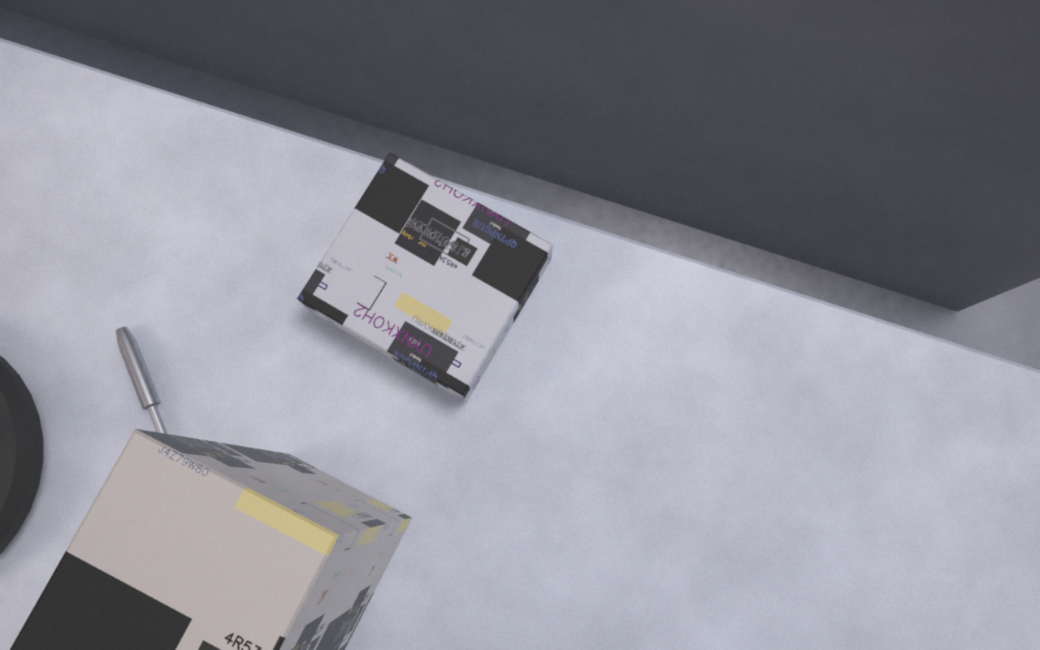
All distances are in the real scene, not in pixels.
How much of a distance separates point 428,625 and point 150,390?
0.154 m

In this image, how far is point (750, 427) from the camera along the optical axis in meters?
0.415

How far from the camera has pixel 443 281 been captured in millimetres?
396

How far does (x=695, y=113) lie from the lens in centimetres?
88.7

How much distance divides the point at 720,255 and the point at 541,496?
839mm

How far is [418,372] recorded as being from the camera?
40.8cm

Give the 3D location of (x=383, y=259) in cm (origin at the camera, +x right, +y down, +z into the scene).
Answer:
(-5.6, -2.7, 39.7)

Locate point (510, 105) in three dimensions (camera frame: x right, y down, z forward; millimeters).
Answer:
(-10, -230, 1012)

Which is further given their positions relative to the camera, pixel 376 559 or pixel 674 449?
pixel 674 449

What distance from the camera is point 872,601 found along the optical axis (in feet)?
1.322

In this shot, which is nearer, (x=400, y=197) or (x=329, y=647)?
(x=329, y=647)

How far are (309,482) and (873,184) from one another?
0.726m

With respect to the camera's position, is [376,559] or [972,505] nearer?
[376,559]

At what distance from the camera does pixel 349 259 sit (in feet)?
1.304

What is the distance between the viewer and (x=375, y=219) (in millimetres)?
400

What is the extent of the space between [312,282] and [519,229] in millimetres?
88

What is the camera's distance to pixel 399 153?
122.1 centimetres
